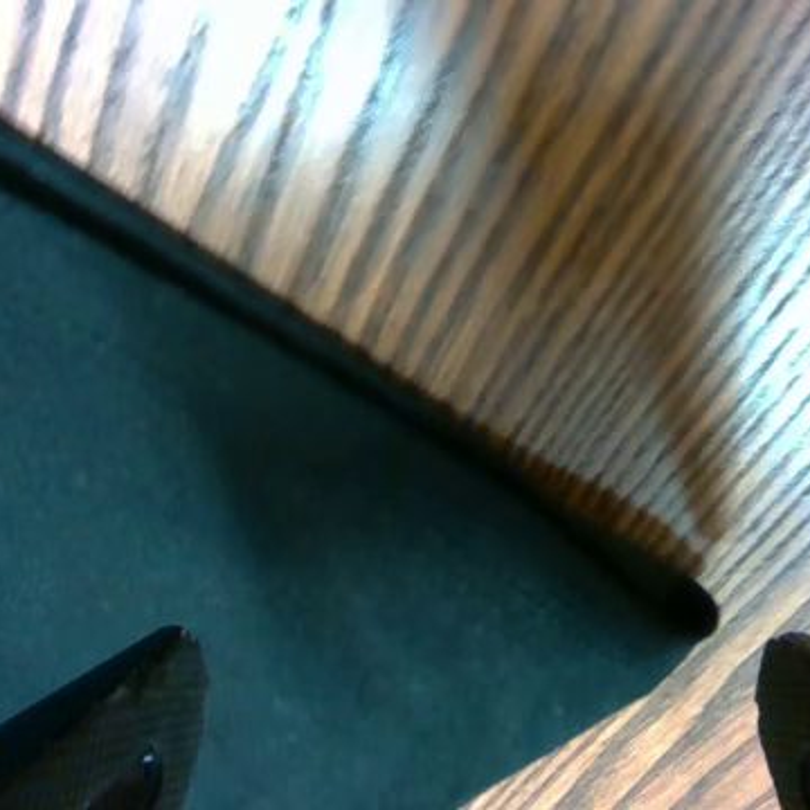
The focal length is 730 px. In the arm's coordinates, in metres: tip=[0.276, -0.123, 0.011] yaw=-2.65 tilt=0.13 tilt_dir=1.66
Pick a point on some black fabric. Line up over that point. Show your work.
Black fabric: pixel (73, 469)
Where the gripper would land: (486, 564)
Error right in the picture ≈ -0.062 m
Error up in the picture ≈ 0.013 m
Picture right, in the arm's axes = (cos(yaw), sin(yaw)) = (cos(-2.65), sin(-2.65)) = (-0.882, -0.472)
Picture up, in the arm's axes = (-sin(yaw), cos(yaw)) = (0.472, -0.882)
Move = error right × picture right + error up × picture up = -0.062 × (-0.882, -0.472) + 0.013 × (0.472, -0.882) = (0.061, 0.018) m
Target = tip + move = (0.276, -0.123) + (0.061, 0.018) = (0.337, -0.105) m
Distance to move = √(0.061² + 0.018²) = 0.064 m
Lined up before the move (within 0.02 m)? 0.064 ≥ 0.02, so no
